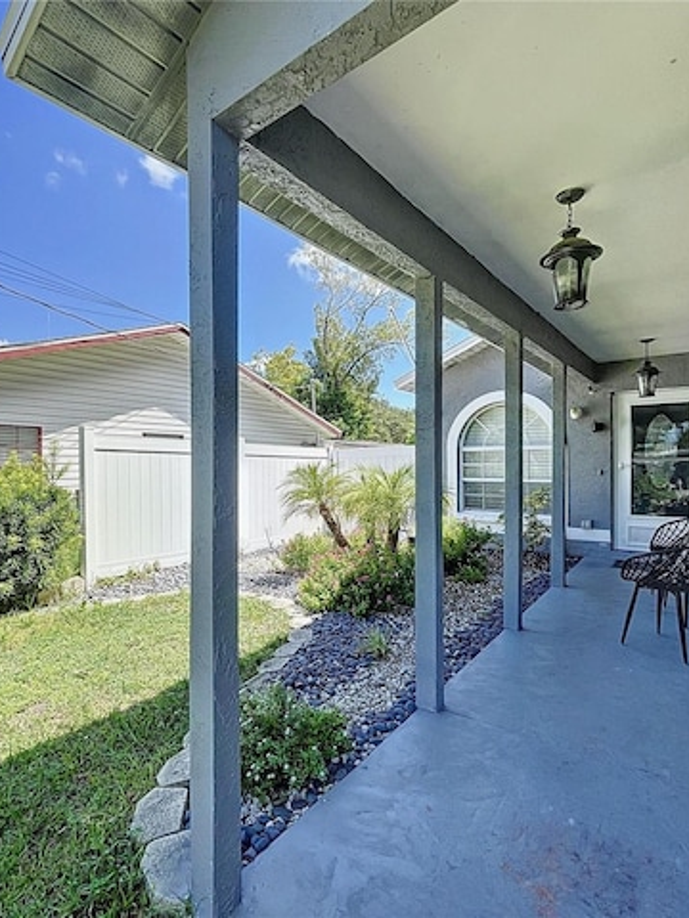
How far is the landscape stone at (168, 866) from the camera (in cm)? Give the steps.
Edges: (171, 833), (171, 912)
Actual size ~ 29.5 cm
Apparent size = 912 - 833 = 79 px
Focal length ~ 520 px
Depth = focal length * actual size / apparent size = 520 * 29.5 / 79 = 194.2 cm
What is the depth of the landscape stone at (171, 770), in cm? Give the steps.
Edges: (181, 750), (181, 787)
Actual size ~ 18.3 cm
Apparent size = 787 - 750 = 37 px
Depth = focal length * actual size / apparent size = 520 * 18.3 / 37 = 257.2 cm
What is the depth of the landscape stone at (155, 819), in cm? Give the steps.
Edges: (158, 787), (158, 839)
Actual size ~ 22.6 cm
Apparent size = 839 - 787 = 52 px
Depth = focal length * actual size / apparent size = 520 * 22.6 / 52 = 226.0 cm
